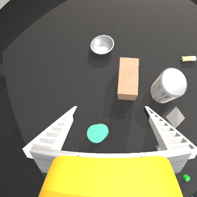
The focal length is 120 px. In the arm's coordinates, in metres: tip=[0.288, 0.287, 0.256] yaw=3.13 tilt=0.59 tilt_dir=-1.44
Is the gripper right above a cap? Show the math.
Cap: pixel (186, 177)
Spot straight below the gripper: (118, 115)
Offset right in the image ≈ 0.231 m
Offset up in the image ≈ -0.217 m
Image right, in the arm's axes = (cos(yaw), sin(yaw)) = (cos(3.13), sin(3.13)) = (-1.000, 0.012)
Image up, in the arm's axes = (-sin(yaw), cos(yaw)) = (-0.012, -1.000)
Move = offset right · image right + offset up · image up = 0.231 · (-1.000, 0.012) + (-0.217) · (-0.012, -1.000) = (-0.228, 0.220) m
Target = tip + move = (0.288, 0.287) + (-0.228, 0.220) = (0.060, 0.507) m
Length of the move = √((-0.228)² + 0.220²) = 0.317 m
Lined up (within 0.02 m)? 0.317 ≥ 0.02, so no
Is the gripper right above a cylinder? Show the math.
Cylinder: pixel (97, 133)
Spot straight below the gripper: (118, 115)
Offset right in the image ≈ -0.046 m
Offset up in the image ≈ -0.046 m
Image right, in the arm's axes = (cos(yaw), sin(yaw)) = (cos(3.13), sin(3.13)) = (-1.000, 0.012)
Image up, in the arm's axes = (-sin(yaw), cos(yaw)) = (-0.012, -1.000)
Move = offset right · image right + offset up · image up = -0.046 · (-1.000, 0.012) + (-0.046) · (-0.012, -1.000) = (0.047, 0.045) m
Target = tip + move = (0.288, 0.287) + (0.047, 0.045) = (0.335, 0.332) m
Length of the move = √(0.047² + 0.045²) = 0.065 m
Lined up (within 0.02 m)? 0.065 ≥ 0.02, so no
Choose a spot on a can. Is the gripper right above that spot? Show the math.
Can: pixel (168, 85)
Spot straight below the gripper: (118, 115)
Offset right in the image ≈ 0.122 m
Offset up in the image ≈ 0.060 m
Image right, in the arm's axes = (cos(yaw), sin(yaw)) = (cos(3.13), sin(3.13)) = (-1.000, 0.012)
Image up, in the arm's axes = (-sin(yaw), cos(yaw)) = (-0.012, -1.000)
Move = offset right · image right + offset up · image up = 0.122 · (-1.000, 0.012) + 0.060 · (-0.012, -1.000) = (-0.123, -0.059) m
Target = tip + move = (0.288, 0.287) + (-0.123, -0.059) = (0.165, 0.228) m
Length of the move = √((-0.123)² + (-0.059)²) = 0.136 m
Lined up (within 0.02 m)? 0.136 ≥ 0.02, so no
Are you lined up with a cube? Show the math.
Cube: pixel (173, 117)
Spot straight below the gripper: (118, 115)
Offset right in the image ≈ 0.157 m
Offset up in the image ≈ -0.010 m
Image right, in the arm's axes = (cos(yaw), sin(yaw)) = (cos(3.13), sin(3.13)) = (-1.000, 0.012)
Image up, in the arm's axes = (-sin(yaw), cos(yaw)) = (-0.012, -1.000)
Move = offset right · image right + offset up · image up = 0.157 · (-1.000, 0.012) + (-0.010) · (-0.012, -1.000) = (-0.157, 0.012) m
Target = tip + move = (0.288, 0.287) + (-0.157, 0.012) = (0.131, 0.299) m
Length of the move = √((-0.157)² + 0.012²) = 0.157 m
Lined up (within 0.02 m)? 0.157 ≥ 0.02, so no
